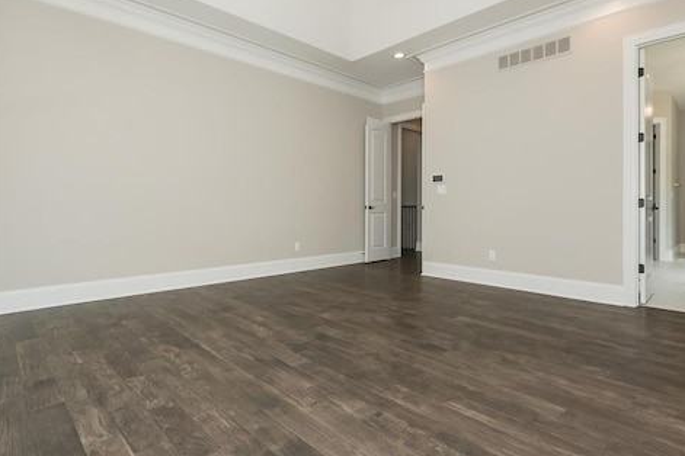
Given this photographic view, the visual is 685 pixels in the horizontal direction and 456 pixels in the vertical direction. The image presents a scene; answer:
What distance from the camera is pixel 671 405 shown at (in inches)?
72.1

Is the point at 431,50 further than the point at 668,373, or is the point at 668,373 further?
the point at 431,50

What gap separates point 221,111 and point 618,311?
4.78 metres

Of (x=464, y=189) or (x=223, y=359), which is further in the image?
(x=464, y=189)

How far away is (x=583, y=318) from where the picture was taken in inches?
127

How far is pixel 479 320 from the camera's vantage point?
3193 mm

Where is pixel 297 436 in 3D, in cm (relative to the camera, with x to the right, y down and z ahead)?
(-19, 86, 159)

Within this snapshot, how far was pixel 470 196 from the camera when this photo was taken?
4.76m

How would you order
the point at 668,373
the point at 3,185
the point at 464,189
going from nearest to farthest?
1. the point at 668,373
2. the point at 3,185
3. the point at 464,189

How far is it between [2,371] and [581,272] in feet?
15.7

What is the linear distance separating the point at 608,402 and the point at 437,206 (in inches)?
136

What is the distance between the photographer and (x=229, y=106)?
4679 mm

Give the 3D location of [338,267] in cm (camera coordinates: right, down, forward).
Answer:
(-7, 61, 587)

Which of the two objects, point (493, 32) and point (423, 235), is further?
point (423, 235)

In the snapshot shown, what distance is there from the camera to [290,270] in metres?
5.42

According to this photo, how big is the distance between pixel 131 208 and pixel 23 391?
7.70 ft

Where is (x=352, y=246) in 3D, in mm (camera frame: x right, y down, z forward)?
(174, 287, 6305)

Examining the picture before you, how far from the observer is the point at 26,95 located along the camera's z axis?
10.8 feet

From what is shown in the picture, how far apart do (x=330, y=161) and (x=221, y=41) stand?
231cm

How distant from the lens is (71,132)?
355cm

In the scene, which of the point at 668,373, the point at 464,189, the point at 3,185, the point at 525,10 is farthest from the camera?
the point at 464,189

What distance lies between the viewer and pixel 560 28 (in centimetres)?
389

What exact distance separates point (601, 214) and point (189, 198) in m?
4.49
